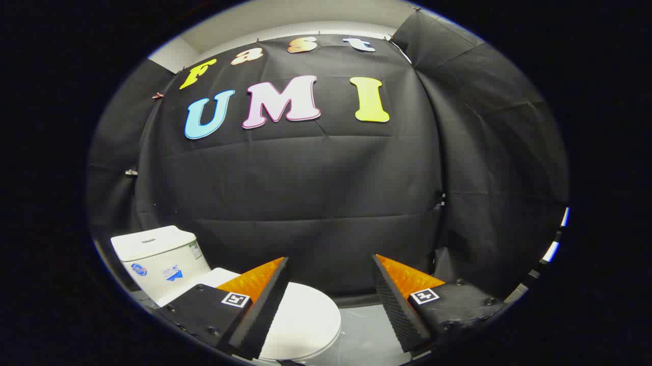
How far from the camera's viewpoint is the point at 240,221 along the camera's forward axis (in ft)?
2.097

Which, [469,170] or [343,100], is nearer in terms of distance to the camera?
[469,170]

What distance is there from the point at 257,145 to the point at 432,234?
963 millimetres

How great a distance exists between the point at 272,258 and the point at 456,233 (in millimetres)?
856

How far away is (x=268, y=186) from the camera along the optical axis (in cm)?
65.2

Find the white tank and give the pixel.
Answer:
(160, 256)

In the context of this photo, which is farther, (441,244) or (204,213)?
(441,244)

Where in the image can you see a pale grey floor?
[364,330]

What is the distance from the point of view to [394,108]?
67.7cm

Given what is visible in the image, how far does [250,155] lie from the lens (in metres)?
0.648

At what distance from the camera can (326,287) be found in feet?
2.232

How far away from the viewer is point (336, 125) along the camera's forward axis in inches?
26.29

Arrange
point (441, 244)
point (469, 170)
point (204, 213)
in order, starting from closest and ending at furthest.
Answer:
point (469, 170) → point (204, 213) → point (441, 244)

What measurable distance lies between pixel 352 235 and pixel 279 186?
38.1cm

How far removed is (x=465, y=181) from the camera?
0.559 meters

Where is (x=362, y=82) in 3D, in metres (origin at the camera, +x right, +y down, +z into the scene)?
(0.161, -0.621, 0.661)

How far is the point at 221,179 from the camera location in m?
0.636

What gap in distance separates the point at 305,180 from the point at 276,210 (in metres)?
0.185

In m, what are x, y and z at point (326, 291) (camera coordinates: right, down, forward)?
(-0.018, 0.575, 0.681)
